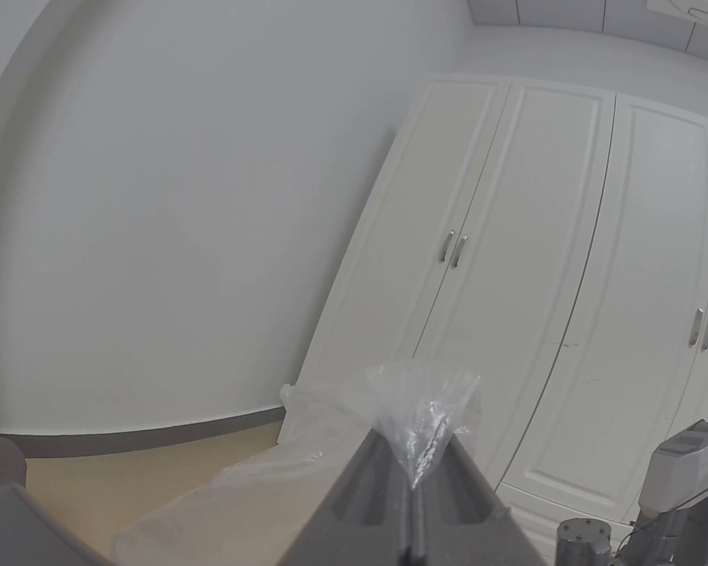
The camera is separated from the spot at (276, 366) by 131 cm.
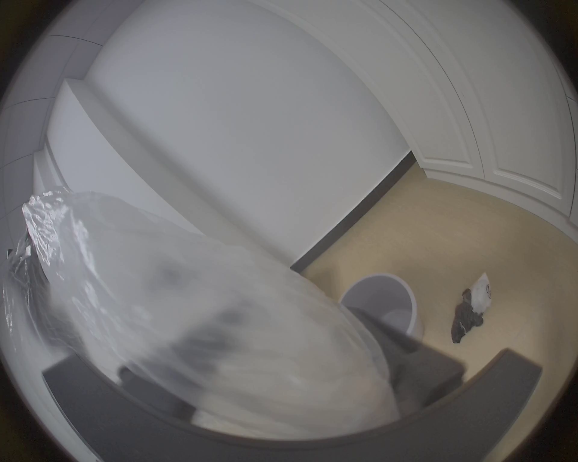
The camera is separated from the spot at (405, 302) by 39 cm.
